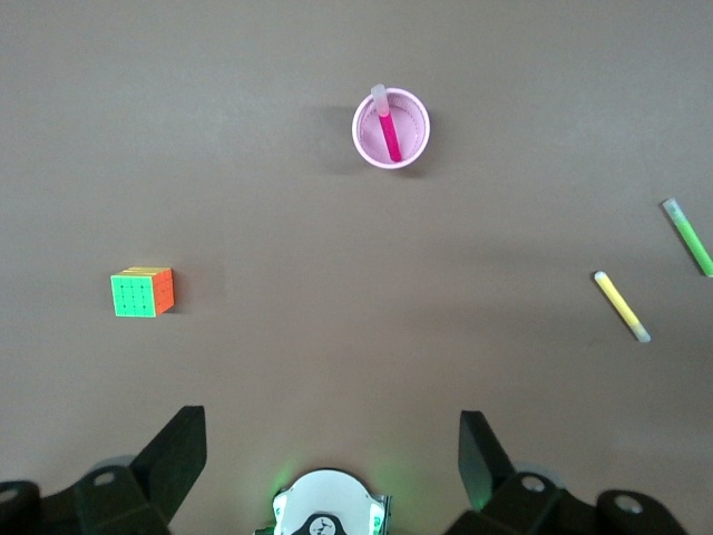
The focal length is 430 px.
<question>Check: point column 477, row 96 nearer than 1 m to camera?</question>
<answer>Yes.</answer>
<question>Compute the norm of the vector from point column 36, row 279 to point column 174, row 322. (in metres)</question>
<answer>0.222</answer>
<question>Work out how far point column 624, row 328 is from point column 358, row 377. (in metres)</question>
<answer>0.410</answer>
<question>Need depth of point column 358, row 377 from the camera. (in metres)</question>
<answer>0.680</answer>
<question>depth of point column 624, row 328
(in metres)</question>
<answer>0.644</answer>
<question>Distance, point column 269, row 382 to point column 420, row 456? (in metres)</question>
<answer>0.276</answer>
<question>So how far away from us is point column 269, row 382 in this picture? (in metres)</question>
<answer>0.688</answer>
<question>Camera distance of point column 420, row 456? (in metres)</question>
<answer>0.708</answer>
